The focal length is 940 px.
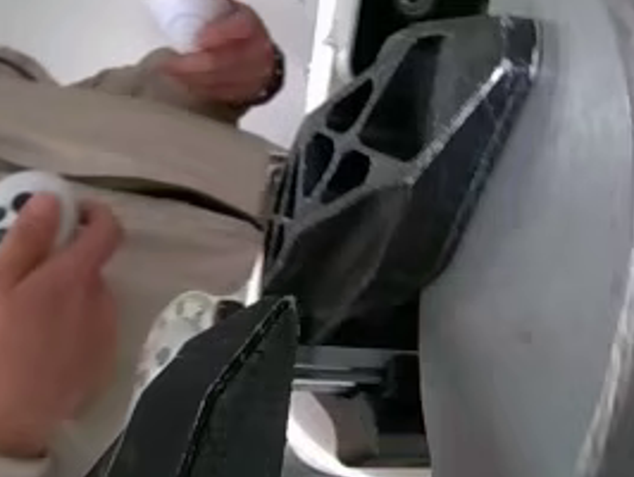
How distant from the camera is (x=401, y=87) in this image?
0.348 feet

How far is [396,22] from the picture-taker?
0.535ft

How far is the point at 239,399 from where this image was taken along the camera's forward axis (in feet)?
0.286

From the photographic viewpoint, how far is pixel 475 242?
0.100 meters

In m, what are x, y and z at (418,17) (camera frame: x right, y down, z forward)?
(0.018, -0.039, 0.164)

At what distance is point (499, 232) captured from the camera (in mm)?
95

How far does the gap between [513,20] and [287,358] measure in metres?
0.041

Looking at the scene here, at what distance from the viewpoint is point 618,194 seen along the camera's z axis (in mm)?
72

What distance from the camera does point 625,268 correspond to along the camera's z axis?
7.0cm

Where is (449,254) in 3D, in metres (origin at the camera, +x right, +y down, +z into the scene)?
(0.015, 0.002, 0.105)

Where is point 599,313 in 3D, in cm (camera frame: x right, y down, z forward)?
(2.3, 0.6, 7.4)

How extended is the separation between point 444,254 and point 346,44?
0.067 m

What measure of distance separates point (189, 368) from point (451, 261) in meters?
0.032

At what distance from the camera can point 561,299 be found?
0.268 feet

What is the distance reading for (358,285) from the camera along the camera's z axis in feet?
0.365
